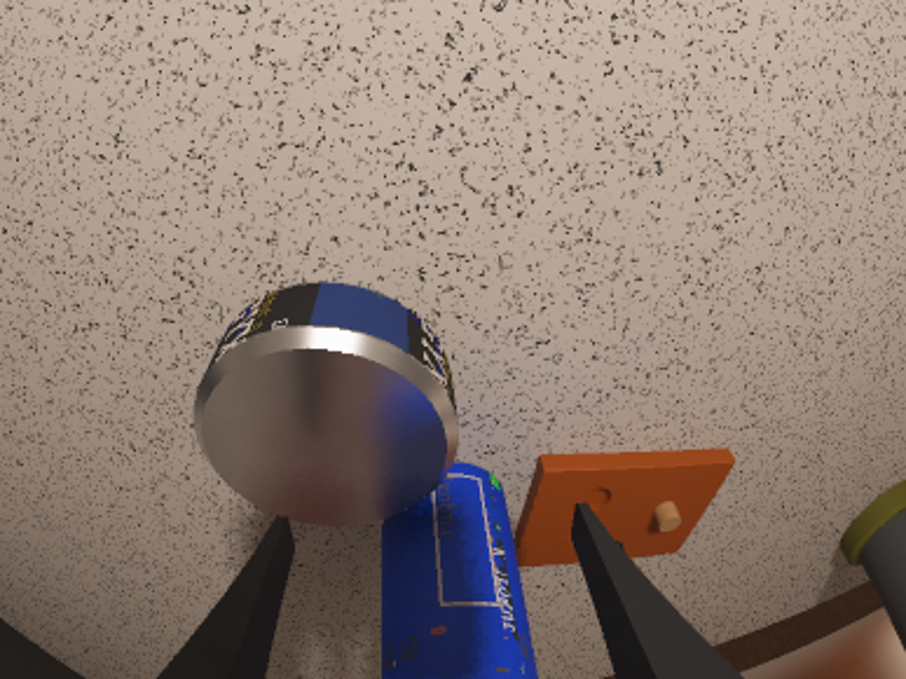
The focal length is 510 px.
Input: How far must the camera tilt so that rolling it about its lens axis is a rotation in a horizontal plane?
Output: 33 degrees.
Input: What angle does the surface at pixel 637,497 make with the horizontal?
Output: 0 degrees.
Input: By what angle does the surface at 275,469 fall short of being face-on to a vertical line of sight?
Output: 0 degrees.
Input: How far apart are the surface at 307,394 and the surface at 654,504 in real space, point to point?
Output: 17 cm.
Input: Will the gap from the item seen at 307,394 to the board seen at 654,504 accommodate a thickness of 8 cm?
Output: No.
